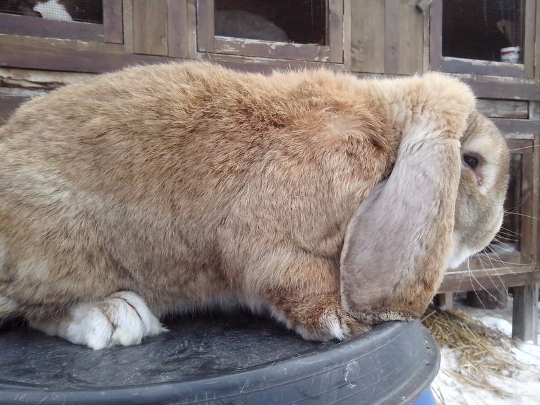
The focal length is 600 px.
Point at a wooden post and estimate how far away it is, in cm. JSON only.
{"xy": [525, 313], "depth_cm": 182.9}
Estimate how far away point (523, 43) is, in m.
1.705
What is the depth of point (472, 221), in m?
0.947
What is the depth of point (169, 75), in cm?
90.1
